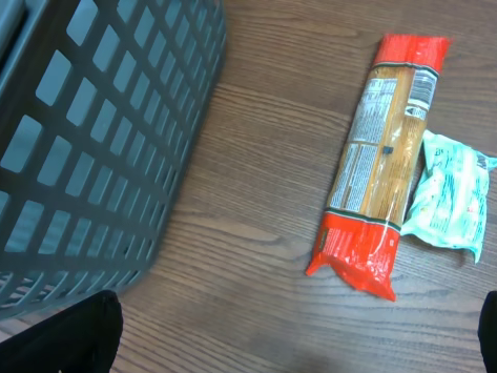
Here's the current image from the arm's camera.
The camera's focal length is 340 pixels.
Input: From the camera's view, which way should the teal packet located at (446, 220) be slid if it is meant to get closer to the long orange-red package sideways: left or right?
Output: left
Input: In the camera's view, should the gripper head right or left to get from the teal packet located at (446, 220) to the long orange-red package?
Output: left
